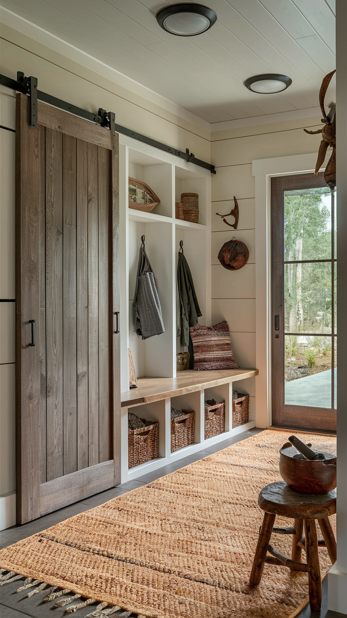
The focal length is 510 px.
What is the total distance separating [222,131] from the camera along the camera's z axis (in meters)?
4.98

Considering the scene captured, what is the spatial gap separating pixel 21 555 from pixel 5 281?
1315 mm

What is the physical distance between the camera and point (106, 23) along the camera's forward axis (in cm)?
297

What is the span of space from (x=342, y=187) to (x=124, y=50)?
2085 mm

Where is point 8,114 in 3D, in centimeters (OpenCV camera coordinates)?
(-86, -102, 267)

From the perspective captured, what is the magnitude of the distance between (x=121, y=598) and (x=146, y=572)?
0.67 ft

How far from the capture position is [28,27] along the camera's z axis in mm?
2891

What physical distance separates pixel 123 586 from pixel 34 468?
0.89 m

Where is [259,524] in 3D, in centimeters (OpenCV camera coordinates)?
(45, 112, 266)

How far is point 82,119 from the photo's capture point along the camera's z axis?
10.2 ft

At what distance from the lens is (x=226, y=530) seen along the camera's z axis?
2.59 metres

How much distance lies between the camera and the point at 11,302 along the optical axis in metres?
2.69

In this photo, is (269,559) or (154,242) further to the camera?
(154,242)

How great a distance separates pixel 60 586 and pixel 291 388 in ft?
10.2

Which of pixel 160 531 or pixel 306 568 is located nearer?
pixel 306 568

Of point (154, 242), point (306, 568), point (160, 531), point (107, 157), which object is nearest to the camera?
point (306, 568)

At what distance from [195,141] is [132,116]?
1073mm

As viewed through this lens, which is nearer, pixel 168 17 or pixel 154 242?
pixel 168 17

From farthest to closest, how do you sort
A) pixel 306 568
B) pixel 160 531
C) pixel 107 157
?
pixel 107 157 → pixel 160 531 → pixel 306 568

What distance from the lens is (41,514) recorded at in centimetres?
278

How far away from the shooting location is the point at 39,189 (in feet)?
9.13

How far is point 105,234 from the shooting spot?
10.8 ft

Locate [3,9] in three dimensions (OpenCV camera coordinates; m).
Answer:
(-0.92, -1.61, 2.74)
